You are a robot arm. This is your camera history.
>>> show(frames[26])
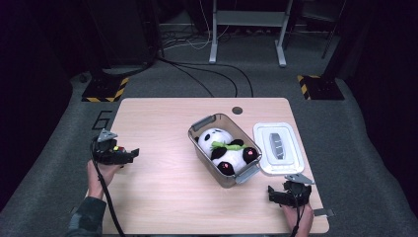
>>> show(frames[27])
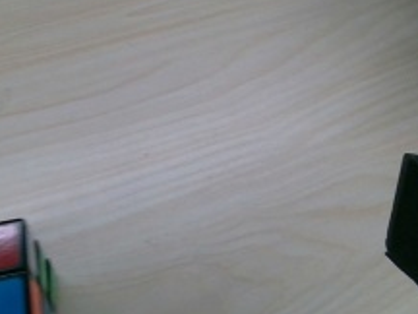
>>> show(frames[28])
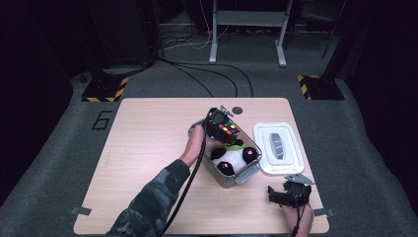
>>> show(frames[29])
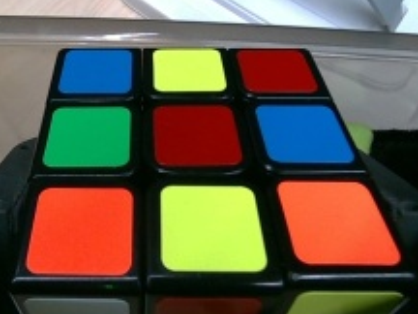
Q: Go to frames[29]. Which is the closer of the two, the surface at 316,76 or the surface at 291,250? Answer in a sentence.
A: Between the surface at 316,76 and the surface at 291,250, the one that comes first in depth is the surface at 291,250.
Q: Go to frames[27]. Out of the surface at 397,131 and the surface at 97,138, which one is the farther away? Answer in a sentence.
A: When the surface at 397,131 and the surface at 97,138 are compared by camera distance, the farther is the surface at 397,131.
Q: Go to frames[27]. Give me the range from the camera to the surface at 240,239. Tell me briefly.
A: The camera depth at the surface at 240,239 is 0.21 m.
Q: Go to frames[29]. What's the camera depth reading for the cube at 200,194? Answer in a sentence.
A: By my estimate, the cube at 200,194 is 0.07 m from the camera.
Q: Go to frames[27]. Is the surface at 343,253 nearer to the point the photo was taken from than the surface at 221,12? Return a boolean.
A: true
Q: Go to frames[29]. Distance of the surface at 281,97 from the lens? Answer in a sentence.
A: Measured from the camera, the surface at 281,97 is 0.09 m away.
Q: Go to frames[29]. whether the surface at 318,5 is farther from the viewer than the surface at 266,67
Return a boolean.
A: true
